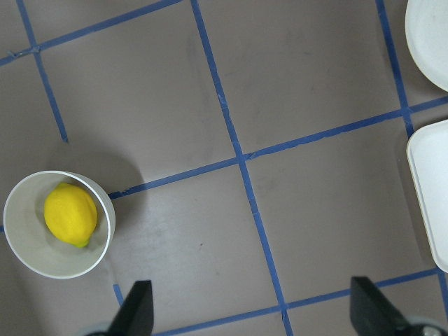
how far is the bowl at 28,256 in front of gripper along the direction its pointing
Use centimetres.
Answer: 28cm
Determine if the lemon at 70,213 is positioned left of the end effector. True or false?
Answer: true
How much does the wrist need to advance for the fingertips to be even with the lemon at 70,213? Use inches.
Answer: 11in
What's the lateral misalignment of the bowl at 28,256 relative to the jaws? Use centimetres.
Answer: left: 29cm
